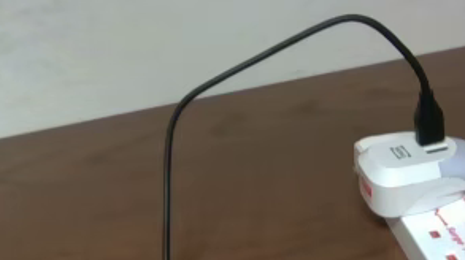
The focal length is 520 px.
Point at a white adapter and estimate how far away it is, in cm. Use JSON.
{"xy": [416, 176], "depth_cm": 31.5}
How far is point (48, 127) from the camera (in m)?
0.645
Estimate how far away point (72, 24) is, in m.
0.578
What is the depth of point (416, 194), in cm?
31.9
